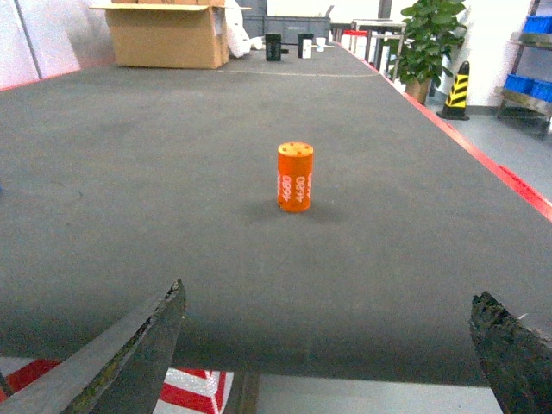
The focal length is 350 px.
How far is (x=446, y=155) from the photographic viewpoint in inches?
26.71

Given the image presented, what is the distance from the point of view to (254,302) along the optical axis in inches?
12.96

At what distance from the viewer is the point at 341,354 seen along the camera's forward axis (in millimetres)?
305

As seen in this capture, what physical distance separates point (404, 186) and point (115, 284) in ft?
1.411

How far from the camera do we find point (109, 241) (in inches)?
15.75

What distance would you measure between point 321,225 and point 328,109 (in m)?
0.626

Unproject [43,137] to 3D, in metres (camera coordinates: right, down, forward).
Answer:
(-0.495, -0.160, 0.717)

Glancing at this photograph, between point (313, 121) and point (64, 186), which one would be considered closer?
point (64, 186)

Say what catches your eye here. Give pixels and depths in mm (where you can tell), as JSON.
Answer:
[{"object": "orange cap", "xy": [295, 177], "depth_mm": 437}, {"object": "potted plant", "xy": [429, 35]}, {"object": "striped cone", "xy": [456, 89]}]

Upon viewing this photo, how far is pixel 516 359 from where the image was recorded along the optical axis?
8.1 cm

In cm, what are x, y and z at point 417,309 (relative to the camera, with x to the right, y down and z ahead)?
(13.0, 9.0, 32.4)

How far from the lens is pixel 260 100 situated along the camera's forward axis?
1.047m

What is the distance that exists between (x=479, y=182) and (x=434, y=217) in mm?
173

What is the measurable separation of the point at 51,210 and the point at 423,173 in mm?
571

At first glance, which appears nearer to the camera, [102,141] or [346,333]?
[346,333]

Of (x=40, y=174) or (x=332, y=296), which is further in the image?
(x=40, y=174)

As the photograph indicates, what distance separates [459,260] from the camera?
1.257 feet

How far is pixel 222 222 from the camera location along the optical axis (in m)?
0.438
